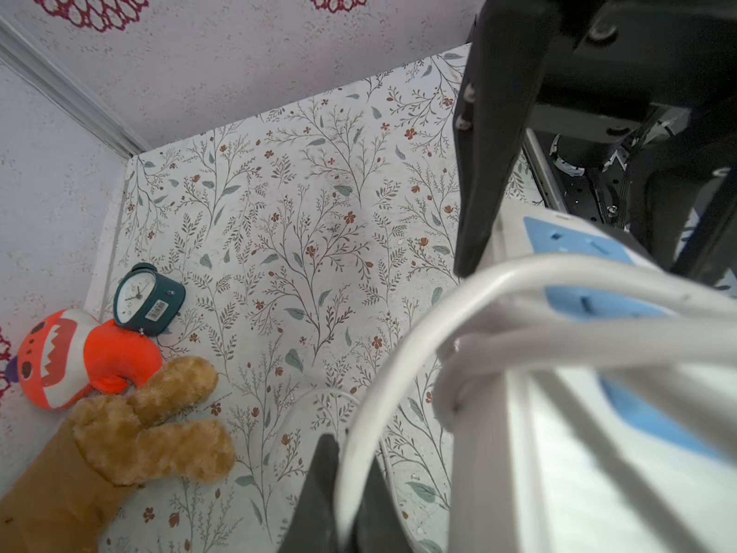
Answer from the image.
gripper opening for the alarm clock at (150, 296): 9.4cm.
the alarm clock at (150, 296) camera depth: 44.7cm.
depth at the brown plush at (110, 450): 33.5cm.
